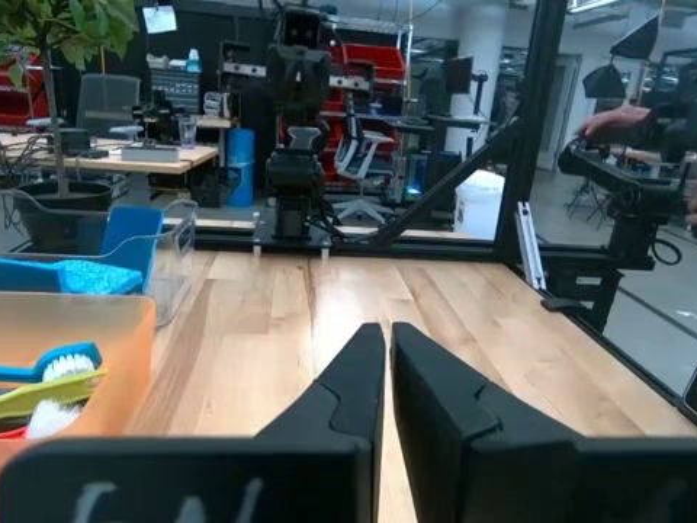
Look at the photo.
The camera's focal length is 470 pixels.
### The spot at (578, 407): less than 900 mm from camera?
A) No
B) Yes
B

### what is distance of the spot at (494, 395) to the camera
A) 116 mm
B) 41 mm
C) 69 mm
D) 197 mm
C

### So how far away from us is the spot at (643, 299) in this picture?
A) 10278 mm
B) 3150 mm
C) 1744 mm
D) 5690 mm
B

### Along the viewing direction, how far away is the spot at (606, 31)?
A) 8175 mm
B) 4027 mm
B

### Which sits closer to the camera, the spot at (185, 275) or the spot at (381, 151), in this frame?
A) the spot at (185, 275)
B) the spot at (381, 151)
A

